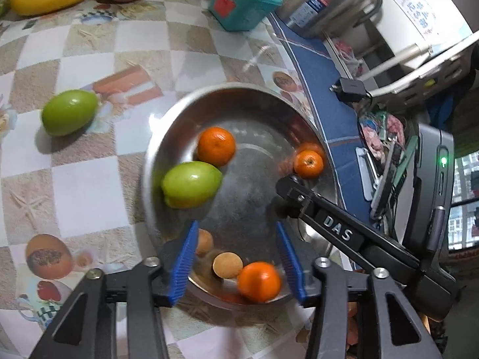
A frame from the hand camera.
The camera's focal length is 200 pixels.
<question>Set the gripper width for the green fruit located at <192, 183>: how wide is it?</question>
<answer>Probably around 3.7 cm.</answer>
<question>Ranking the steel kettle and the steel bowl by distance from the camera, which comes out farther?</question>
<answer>It's the steel kettle.</answer>
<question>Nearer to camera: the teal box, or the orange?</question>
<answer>Going with the orange.</answer>
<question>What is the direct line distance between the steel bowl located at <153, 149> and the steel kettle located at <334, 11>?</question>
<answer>About 47.3 cm, straight-line.</answer>
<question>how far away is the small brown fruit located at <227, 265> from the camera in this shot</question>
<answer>I'd say 16.4 cm.</answer>
